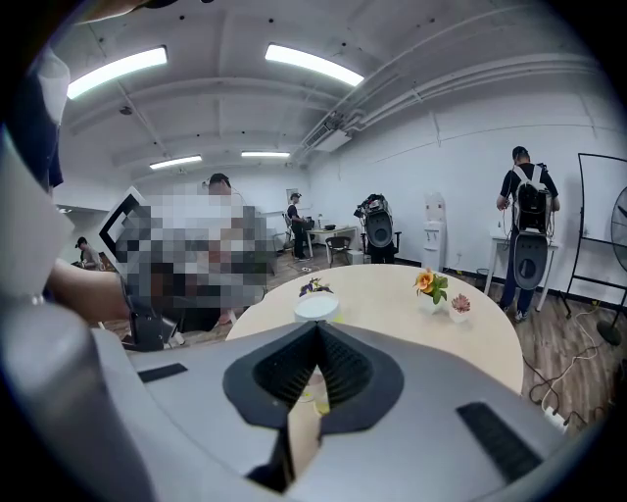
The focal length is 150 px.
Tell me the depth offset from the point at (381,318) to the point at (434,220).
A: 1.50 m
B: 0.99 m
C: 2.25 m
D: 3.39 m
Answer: A
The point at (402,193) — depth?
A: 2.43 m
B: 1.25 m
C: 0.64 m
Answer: A
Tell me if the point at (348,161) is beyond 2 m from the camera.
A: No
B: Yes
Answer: B
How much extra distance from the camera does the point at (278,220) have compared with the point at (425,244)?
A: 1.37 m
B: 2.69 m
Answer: B
